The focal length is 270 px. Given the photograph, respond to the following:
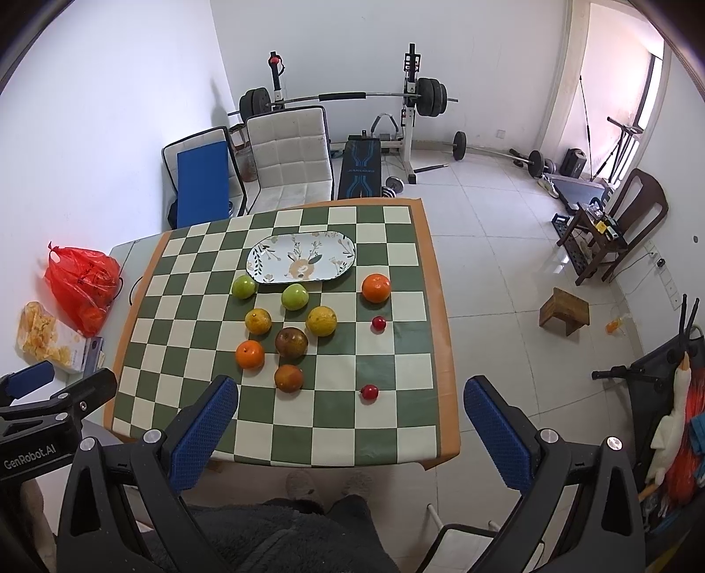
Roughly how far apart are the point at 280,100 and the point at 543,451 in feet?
7.320

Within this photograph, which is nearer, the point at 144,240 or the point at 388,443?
the point at 388,443

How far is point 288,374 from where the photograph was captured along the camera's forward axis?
0.481m

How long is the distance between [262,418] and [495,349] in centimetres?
119.8

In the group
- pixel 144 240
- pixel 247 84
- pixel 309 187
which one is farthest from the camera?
pixel 247 84

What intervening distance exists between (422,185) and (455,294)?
1.005 metres

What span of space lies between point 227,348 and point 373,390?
1.098 ft

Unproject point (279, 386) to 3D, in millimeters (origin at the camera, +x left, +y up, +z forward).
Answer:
(134, -166, 483)

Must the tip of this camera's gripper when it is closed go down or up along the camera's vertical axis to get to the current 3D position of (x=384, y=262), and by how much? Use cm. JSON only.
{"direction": "up", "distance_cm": 12.6}

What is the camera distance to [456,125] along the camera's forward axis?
2013 mm

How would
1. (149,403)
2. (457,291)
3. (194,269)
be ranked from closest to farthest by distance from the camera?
(149,403) < (194,269) < (457,291)

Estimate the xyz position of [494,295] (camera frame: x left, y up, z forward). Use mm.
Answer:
(-826, 20, 1406)

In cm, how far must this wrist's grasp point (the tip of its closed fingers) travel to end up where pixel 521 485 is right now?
9.2

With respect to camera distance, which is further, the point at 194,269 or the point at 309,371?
the point at 194,269

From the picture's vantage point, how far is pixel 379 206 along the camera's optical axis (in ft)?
2.519

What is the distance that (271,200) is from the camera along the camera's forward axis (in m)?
1.280

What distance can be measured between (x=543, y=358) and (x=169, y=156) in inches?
90.41

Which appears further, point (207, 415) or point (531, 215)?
point (531, 215)

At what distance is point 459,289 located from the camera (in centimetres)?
143.7

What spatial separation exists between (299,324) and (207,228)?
19.25 inches

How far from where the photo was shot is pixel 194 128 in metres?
1.294

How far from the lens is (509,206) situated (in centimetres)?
181.1

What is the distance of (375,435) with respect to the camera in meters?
0.459

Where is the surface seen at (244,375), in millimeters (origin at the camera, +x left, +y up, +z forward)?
(223, -161, 528)

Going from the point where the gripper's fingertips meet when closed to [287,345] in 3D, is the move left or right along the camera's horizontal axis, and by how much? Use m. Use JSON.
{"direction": "left", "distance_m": 0.122}

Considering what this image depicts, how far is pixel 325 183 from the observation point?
1.311m

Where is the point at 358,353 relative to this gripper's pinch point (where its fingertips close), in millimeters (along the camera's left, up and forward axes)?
(-16, -73, 416)
